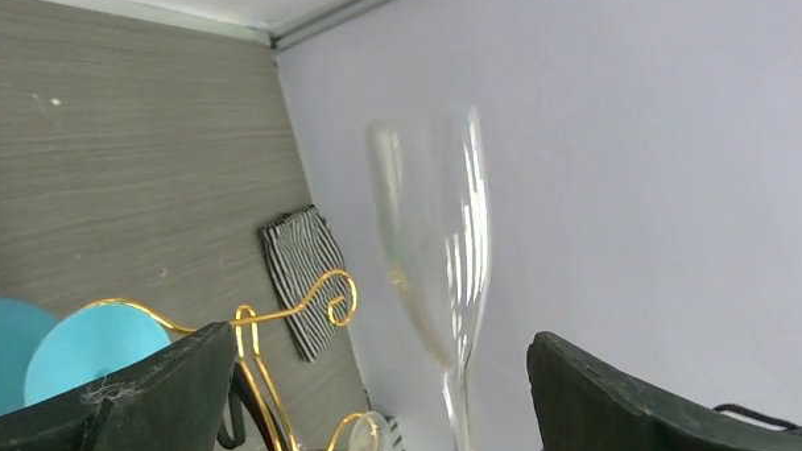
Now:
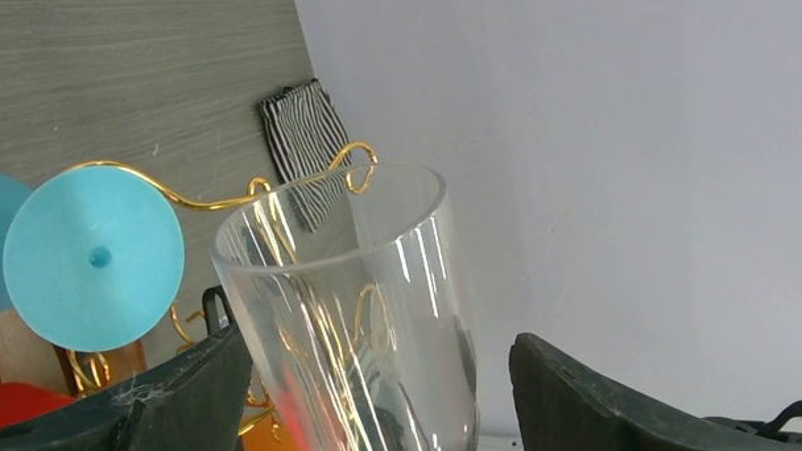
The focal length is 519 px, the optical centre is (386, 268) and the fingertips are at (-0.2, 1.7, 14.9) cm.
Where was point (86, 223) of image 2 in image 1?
[94, 349]
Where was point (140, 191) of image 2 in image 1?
[141, 322]
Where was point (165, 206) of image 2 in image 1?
[161, 333]
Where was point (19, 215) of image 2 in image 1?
[42, 345]
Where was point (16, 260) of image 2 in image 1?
[35, 384]
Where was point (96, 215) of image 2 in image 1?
[104, 342]
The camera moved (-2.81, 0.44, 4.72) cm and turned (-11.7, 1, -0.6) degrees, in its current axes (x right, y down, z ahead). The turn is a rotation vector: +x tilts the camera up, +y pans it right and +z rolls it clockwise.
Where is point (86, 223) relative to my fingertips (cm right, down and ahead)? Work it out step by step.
Same point in image 1: (94, 349)
Lens distortion: small
Corrected for the turn = (94, 349) rotated by (11.7, -1, 0.6) degrees = (85, 240)
Parallax in y = 240 - 223 = 17 px
Pixels from centre = 240 - 268 = -28 px
Depth = (focal length × move down - pixels from centre × move ahead) / parallax = (519 × 0.44 - (-28) × 4.72) / 17 = (228.36 - (-132.16)) / 17 = 360.52 / 17 = 21.2 cm
Right of the camera ≈ -12.4 cm
Down from the camera ≈ -1.9 cm
Offset = (right, down, depth) - fingertips = (-12.4, -1.9, 21.2) - (-0.2, 1.7, 14.9) = (-12.2, -3.6, 6.3) cm
Between the fingers? no
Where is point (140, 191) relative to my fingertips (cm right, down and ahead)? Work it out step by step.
Same point in image 1: (141, 322)
Lens distortion: small
Corrected for the turn = (141, 322) rotated by (11.7, -1, 0.6) degrees = (130, 213)
Parallax in y = 213 - 191 = 22 px
Pixels from centre = 213 - 268 = -55 px
Depth = (focal length × move down - pixels from centre × move ahead) / parallax = (519 × 0.44 - (-55) × 4.72) / 22 = (228.36 - (-259.6)) / 22 = 487.96 / 22 = 22.2 cm
Right of the camera = (x - centre x) × depth / focal length = (140 - 386) × 22.2 / 519 = -10.5 cm
Down from the camera = (y - centre y) × depth / focal length = (191 - 268) × 22.2 / 519 = -3.3 cm
Offset = (right, down, depth) - fingertips = (-10.5, -3.3, 22.2) - (-0.2, 1.7, 14.9) = (-10.3, -5.0, 7.3) cm
Between the fingers? no
